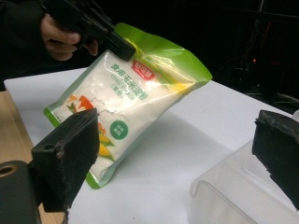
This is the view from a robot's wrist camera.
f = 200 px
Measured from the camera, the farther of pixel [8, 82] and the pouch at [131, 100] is pixel [8, 82].
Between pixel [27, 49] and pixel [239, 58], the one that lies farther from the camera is pixel [239, 58].
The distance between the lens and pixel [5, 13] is 10.5in.
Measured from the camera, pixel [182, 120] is 16.5in away.
